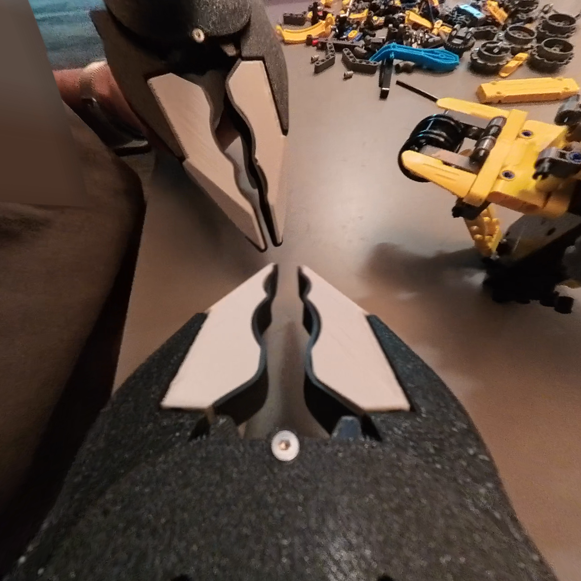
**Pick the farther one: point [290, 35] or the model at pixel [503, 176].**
point [290, 35]

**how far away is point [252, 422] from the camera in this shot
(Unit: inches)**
approximately 5.9 inches

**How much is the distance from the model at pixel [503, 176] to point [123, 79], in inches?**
approximately 7.7 inches

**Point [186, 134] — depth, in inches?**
approximately 5.1 inches

